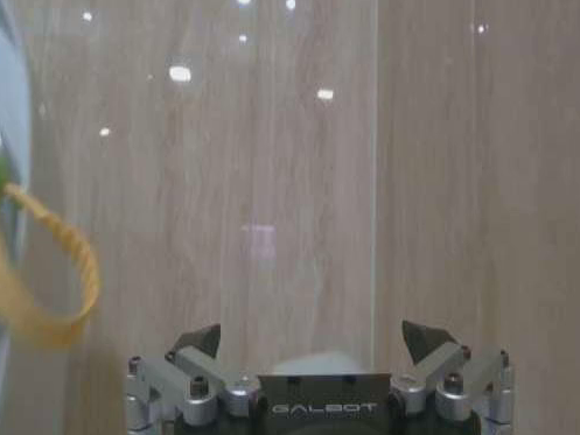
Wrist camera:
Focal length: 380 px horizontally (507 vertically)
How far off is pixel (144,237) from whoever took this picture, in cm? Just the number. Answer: 60.9
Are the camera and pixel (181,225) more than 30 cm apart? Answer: yep
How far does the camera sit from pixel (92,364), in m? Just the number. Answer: 0.587
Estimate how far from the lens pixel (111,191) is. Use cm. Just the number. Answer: 61.1
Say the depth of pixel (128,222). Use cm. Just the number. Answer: 60.9
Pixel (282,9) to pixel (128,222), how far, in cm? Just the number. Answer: 38.1
